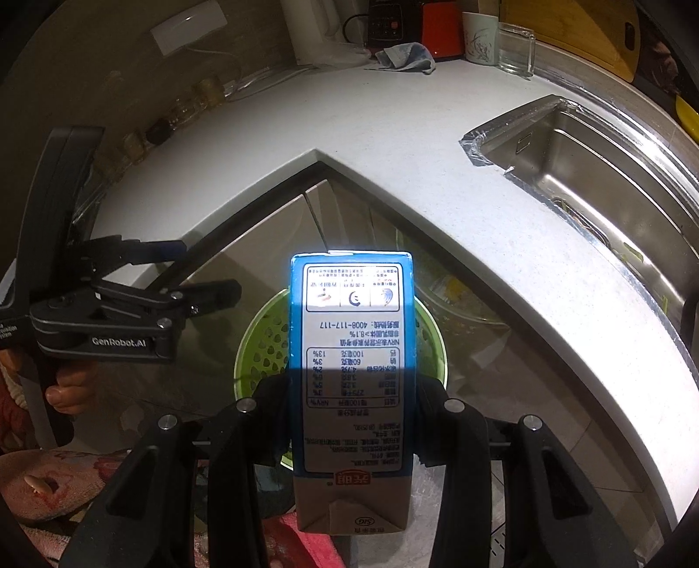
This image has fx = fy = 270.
- the spot at pixel (363, 245) observed depth: 0.39 metres
- range the spot at pixel (439, 204) to the spot at pixel (363, 245): 0.20 metres
- the spot at pixel (205, 162) z-depth: 0.33 metres
- less depth (the spot at pixel (303, 135) vs the spot at pixel (439, 204)): the spot at pixel (439, 204)
